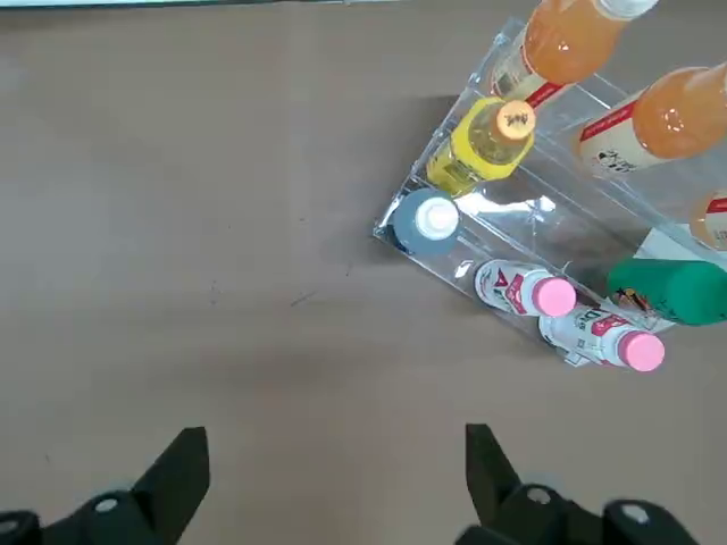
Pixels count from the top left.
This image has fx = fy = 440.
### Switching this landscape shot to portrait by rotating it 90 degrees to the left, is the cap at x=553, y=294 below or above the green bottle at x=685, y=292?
Below.

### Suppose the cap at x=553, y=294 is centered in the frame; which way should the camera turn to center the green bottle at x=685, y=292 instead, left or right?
Right.

